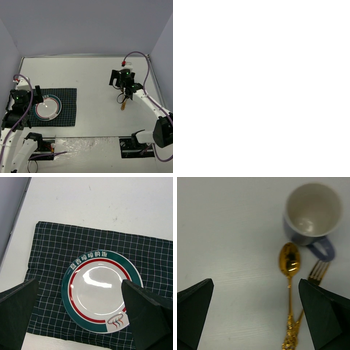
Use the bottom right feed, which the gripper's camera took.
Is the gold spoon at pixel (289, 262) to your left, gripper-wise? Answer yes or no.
No
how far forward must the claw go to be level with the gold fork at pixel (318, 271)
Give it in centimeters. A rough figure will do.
Around 9 centimeters
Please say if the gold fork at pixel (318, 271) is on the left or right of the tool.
Right
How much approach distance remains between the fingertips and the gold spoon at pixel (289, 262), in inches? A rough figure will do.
Around 4 inches
